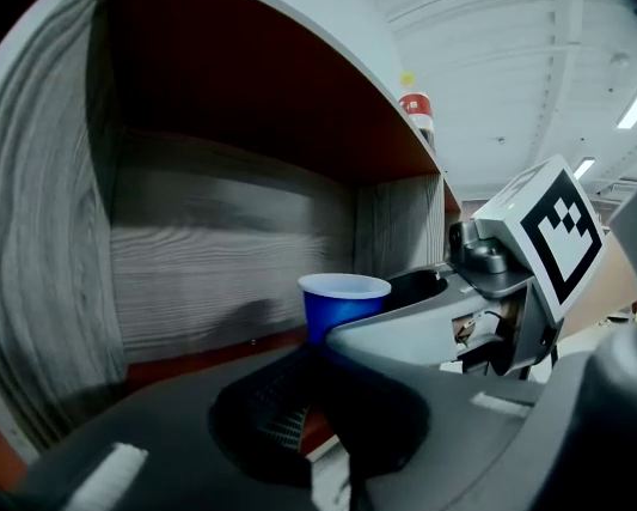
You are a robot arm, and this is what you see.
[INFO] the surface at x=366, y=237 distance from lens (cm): 27
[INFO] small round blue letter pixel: not in this picture
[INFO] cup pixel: x=343, y=303
